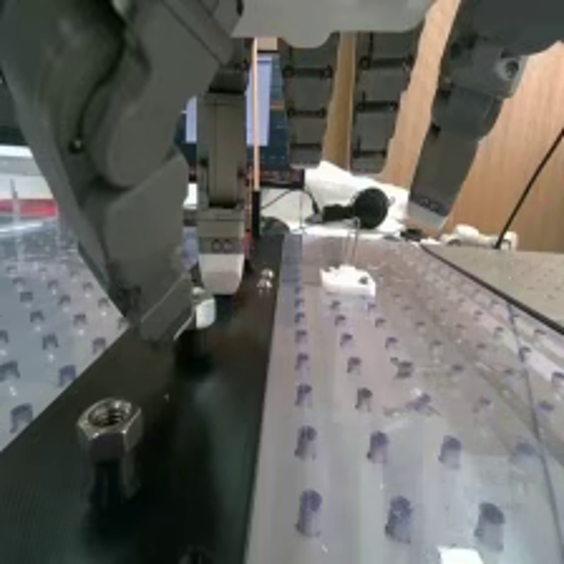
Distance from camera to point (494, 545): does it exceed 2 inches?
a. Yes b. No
a

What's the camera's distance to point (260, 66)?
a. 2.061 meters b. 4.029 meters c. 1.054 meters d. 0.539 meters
c

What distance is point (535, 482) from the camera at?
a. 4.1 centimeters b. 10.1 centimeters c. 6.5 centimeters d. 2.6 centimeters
b

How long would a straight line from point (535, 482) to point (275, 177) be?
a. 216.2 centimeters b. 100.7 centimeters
b

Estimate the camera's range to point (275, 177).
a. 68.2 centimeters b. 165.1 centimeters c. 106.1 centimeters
c

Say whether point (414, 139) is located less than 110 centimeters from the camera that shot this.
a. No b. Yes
a

